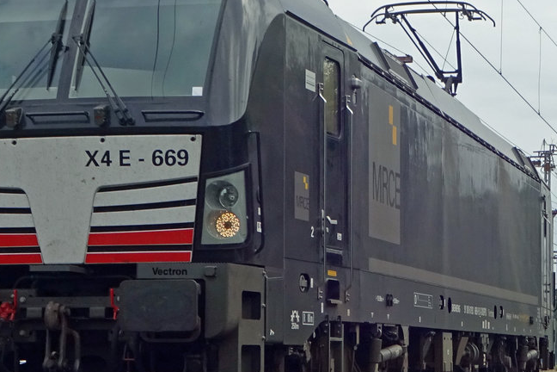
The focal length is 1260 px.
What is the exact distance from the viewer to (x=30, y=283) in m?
9.83

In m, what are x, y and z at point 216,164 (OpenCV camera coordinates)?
(-0.47, -0.16, 9.47)

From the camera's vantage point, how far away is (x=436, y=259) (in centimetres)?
1478

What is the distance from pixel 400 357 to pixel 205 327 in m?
4.99

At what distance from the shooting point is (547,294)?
22.4 metres

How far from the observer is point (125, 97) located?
31.8 ft

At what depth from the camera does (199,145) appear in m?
9.47

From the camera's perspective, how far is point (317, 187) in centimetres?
1103

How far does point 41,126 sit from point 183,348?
2019mm

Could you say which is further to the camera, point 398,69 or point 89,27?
point 398,69

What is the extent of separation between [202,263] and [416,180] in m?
5.30

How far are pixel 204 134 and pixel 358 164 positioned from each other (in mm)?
2865

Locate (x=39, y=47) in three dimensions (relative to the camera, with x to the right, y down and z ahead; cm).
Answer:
(-190, -109, 1004)

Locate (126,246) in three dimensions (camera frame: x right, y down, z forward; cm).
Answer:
(-114, 46, 951)

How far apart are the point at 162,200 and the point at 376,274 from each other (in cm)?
361

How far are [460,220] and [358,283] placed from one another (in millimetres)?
4420

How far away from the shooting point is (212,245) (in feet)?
31.0

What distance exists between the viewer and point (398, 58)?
15629mm

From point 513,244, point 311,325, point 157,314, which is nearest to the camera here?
point 157,314

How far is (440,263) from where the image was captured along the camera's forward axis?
1494 centimetres

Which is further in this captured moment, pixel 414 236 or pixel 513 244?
pixel 513 244

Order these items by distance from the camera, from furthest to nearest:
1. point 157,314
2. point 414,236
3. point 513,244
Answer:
point 513,244, point 414,236, point 157,314

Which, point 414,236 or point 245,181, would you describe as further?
point 414,236
